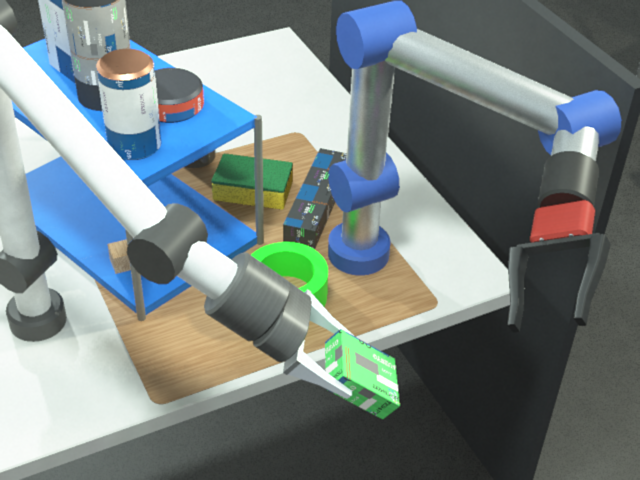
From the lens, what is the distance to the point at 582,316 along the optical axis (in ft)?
3.305

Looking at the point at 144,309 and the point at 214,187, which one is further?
the point at 214,187

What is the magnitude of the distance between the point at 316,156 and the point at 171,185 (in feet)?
0.743

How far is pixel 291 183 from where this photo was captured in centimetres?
153.1

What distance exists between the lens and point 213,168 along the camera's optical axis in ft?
5.137

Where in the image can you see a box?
(312, 202)

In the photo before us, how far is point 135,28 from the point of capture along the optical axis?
3059 millimetres

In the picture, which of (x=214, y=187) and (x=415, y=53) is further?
(x=214, y=187)

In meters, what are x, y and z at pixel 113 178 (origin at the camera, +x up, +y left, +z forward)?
(0.060, 0.202, 0.972)

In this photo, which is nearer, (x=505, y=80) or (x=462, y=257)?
(x=505, y=80)

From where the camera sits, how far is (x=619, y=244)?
236.9 cm

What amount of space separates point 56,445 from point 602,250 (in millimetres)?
660

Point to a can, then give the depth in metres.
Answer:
[129, 103], 1.157 metres

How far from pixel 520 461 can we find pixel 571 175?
785 mm

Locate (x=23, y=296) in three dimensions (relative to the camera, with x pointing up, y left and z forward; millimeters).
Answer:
(-71, 372, 1247)

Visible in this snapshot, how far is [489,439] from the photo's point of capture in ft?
6.005

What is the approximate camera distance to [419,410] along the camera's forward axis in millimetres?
1979

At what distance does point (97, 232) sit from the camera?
1423 mm

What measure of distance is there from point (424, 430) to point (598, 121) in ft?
3.067
